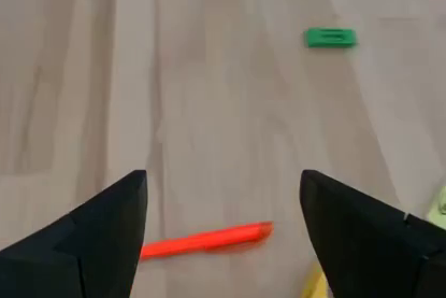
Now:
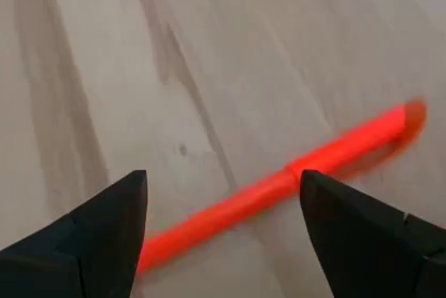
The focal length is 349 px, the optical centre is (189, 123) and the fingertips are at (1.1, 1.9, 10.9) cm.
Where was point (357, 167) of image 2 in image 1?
[229, 248]
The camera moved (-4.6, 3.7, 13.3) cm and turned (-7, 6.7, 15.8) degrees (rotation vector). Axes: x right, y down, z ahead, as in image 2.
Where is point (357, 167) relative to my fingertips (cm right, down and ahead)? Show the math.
Match in image 1: (229, 248)
Lens distortion: small
Without the rotation = (229, 248) rotated by (7, -6.7, -15.8) degrees = (213, 192)
Disparity in x = 213 - 357 = -144 px
Pixels from centre = 213 - 189 = 24 px
Depth = (focal length × move right - pixels from centre × move ahead) / disparity = (349 × (-4.6) - 24 × 13.3) / (-144) = (-1605.4 - 319.2) / (-144) = -1924.6 / (-144) = 13.4 cm
Right of the camera = (x - centre x) × depth / focal length = (357 - 189) × 13.4 / 349 = 6.5 cm
Down from the camera = (y - centre y) × depth / focal length = (167 - 123) × 13.4 / 349 = 1.7 cm
Offset = (right, down, depth) - fingertips = (6.5, 1.7, 13.4) - (1.1, 1.9, 10.9) = (5.4, -0.2, 2.5) cm
Between the fingers? no
